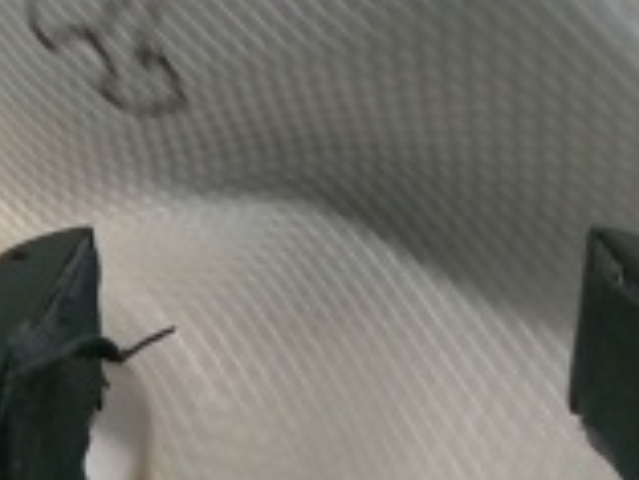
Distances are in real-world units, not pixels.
Tell me how far it is between point (628, 327) and point (59, 120). Reply in plain English.
Close to 16.0 centimetres.
What is the distance between the camera and point (384, 14)? Reply in plain English.
Looks like 17.9 centimetres.
does point (628, 327) sit closer to the lens than point (59, 120) does
(yes/no)
yes
Which object, point (567, 6) or point (466, 290), has more distance to the camera? Reply in plain English.
Point (466, 290) is the more distant one.
does the camera sit more than 8 centimetres from point (266, 421)
(yes/no)
yes
So how far is point (384, 233) from point (266, 421)? Reply in plain English.
Best guess: 4.9 centimetres.
Using depth, how far is point (466, 290) from point (384, 14)? Reply in plain English.
Close to 6.0 centimetres.
